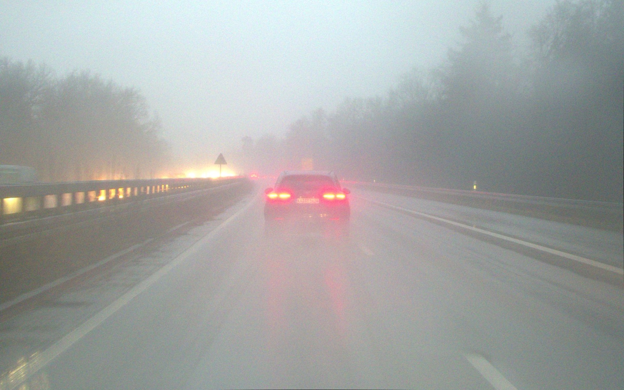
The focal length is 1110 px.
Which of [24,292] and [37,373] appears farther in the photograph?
[24,292]

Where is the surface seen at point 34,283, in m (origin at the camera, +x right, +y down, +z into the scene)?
(-3.39, 1.13, 13.68)

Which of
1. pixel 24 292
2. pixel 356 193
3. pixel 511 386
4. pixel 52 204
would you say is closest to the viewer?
pixel 511 386

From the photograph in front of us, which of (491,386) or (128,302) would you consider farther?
(128,302)

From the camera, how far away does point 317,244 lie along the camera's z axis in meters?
22.7

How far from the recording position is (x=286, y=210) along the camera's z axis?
22.7m

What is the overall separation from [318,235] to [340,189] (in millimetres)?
1029

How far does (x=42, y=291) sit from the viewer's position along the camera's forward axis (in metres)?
13.1

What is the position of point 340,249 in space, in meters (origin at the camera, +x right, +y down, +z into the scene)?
(0.61, 1.17, 22.56)

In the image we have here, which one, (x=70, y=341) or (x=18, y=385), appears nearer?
(x=18, y=385)

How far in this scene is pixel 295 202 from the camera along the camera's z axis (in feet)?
74.6

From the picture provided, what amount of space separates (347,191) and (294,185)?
1.09 metres

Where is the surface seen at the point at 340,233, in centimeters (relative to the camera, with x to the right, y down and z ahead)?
(62, 86, 2263)

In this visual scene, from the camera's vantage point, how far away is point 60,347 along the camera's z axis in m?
9.63

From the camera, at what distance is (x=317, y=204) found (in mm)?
22715

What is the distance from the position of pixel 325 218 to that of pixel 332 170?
0.99 m

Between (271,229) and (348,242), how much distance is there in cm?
160

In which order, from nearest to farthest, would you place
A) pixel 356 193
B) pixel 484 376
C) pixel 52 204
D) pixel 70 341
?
pixel 484 376
pixel 70 341
pixel 52 204
pixel 356 193

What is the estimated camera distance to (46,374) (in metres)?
8.65

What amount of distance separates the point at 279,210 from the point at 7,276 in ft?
33.2

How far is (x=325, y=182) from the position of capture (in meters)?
22.8

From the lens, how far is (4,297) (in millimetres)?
12074

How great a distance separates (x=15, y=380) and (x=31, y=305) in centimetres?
392
